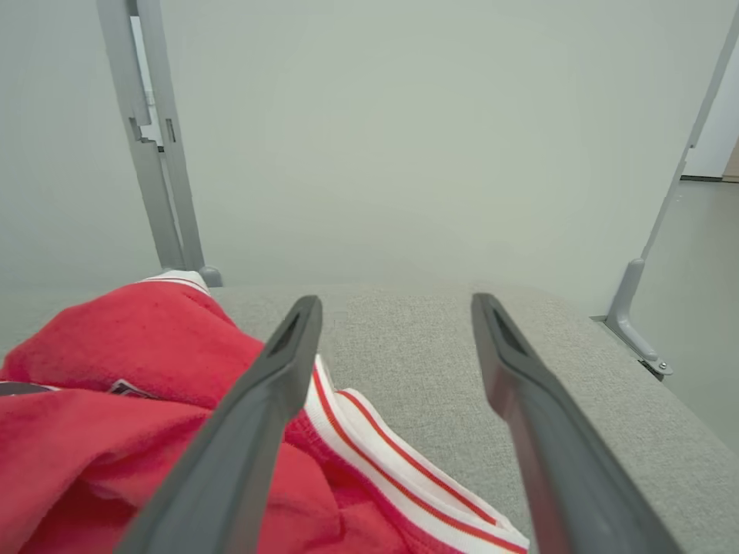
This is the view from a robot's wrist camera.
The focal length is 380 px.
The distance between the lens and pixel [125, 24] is 53.0 centimetres.
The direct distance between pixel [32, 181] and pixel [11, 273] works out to 18.8 centimetres.
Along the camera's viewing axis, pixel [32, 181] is 60.9 centimetres out.
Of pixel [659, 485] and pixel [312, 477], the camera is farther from pixel [659, 485].
